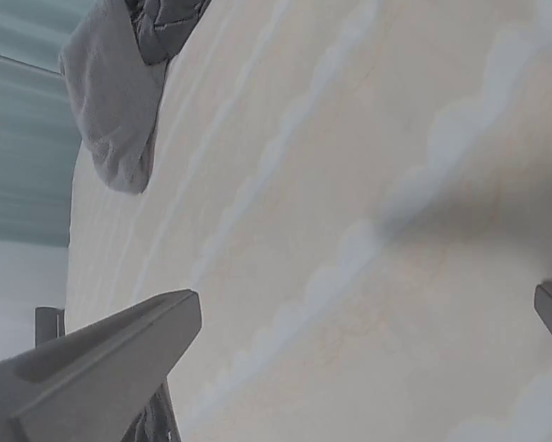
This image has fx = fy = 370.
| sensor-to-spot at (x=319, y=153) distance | 0.162 m. |
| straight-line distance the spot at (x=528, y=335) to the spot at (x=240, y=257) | 0.159 m. |
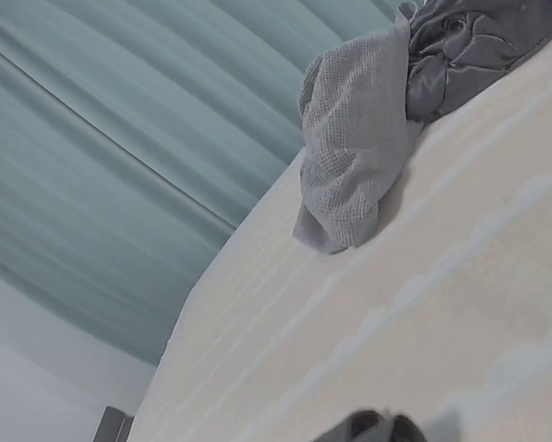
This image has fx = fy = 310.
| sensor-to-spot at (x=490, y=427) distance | 0.072 m. |
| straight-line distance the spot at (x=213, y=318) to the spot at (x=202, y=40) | 1.224 m. |
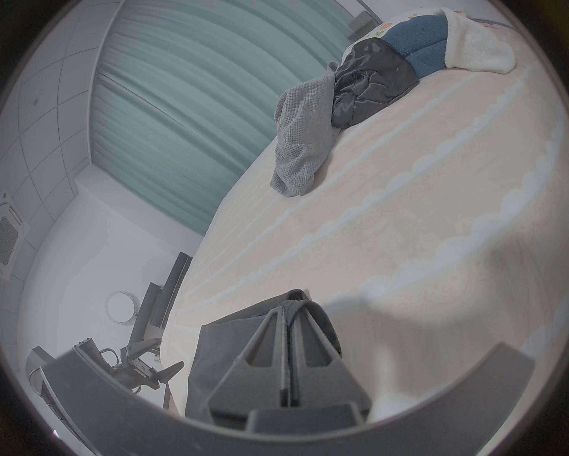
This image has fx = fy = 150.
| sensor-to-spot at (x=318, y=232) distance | 0.169 m. |
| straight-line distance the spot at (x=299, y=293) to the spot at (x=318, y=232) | 0.070 m. |
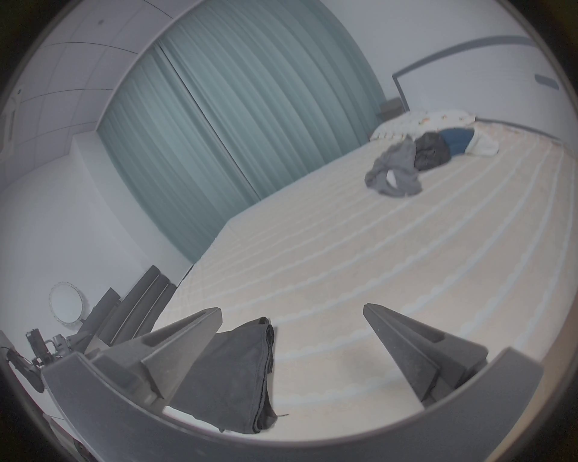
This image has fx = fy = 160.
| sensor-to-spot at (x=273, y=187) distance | 1.605 m. |
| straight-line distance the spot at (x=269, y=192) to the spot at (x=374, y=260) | 1.470 m. |
